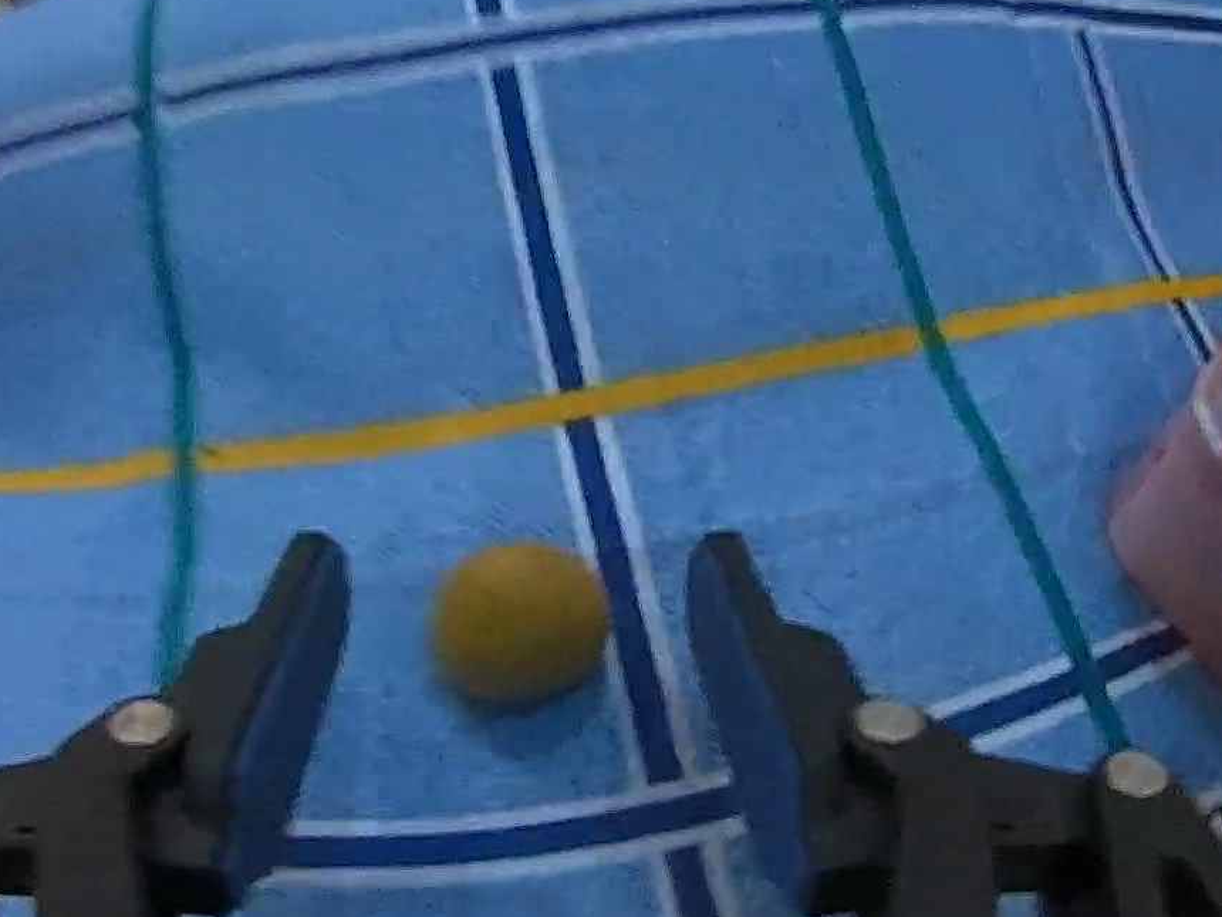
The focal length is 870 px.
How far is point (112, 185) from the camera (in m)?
0.177
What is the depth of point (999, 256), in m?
0.177
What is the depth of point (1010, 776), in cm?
6.8
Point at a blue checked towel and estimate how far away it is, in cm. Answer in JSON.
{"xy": [397, 248], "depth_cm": 17.5}
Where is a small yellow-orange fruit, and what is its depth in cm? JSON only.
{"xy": [520, 624], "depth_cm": 12.5}
